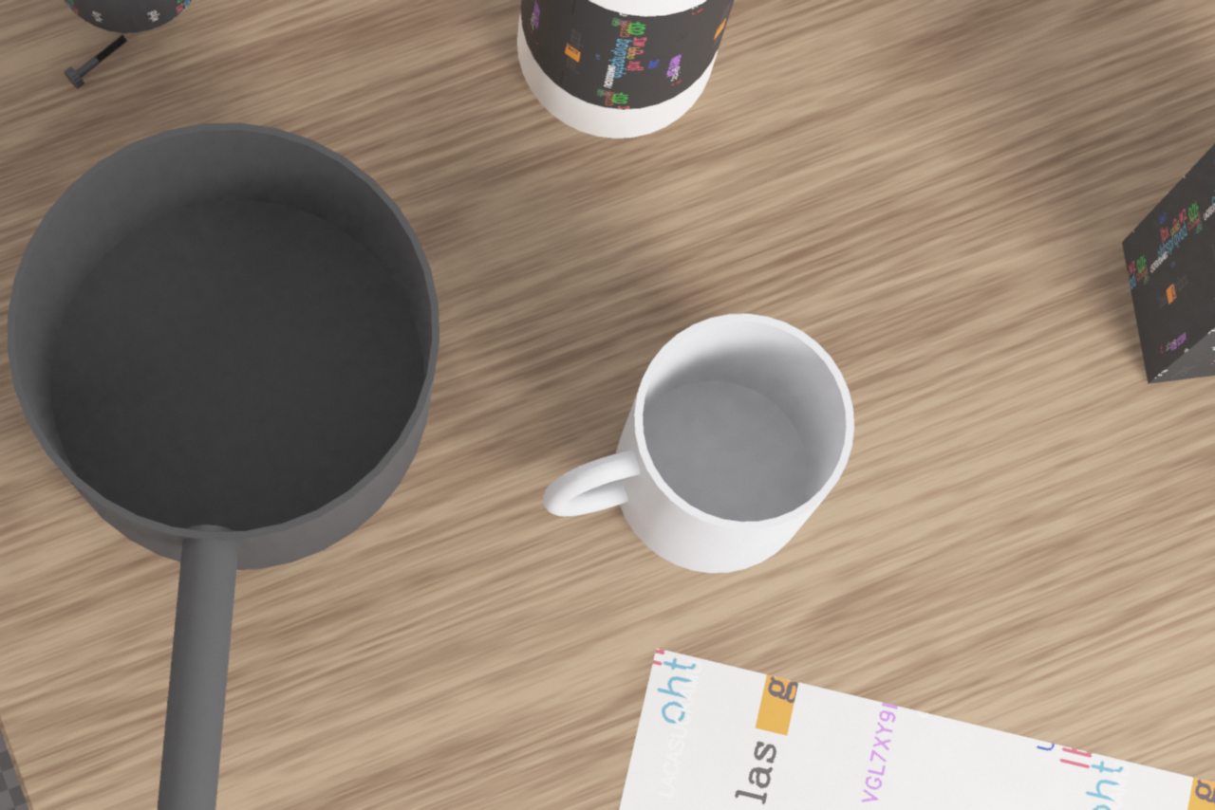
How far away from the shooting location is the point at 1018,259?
1.219 m

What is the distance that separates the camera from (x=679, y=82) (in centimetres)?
116.3

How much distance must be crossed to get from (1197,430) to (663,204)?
0.834ft

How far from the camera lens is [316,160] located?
1121mm

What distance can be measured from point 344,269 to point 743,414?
0.184 m

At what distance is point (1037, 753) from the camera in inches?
46.17

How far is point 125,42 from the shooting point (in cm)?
120.7

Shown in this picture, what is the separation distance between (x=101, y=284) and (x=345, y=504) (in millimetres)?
176

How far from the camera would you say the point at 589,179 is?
121.3 cm

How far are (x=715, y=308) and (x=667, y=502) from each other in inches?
5.92

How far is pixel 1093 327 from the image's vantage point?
121.5 centimetres

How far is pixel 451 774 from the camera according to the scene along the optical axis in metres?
1.154

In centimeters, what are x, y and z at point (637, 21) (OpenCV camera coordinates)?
(1.2, -14.9, 107.3)

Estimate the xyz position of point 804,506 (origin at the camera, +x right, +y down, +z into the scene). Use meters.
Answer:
(0.077, 0.040, 1.075)
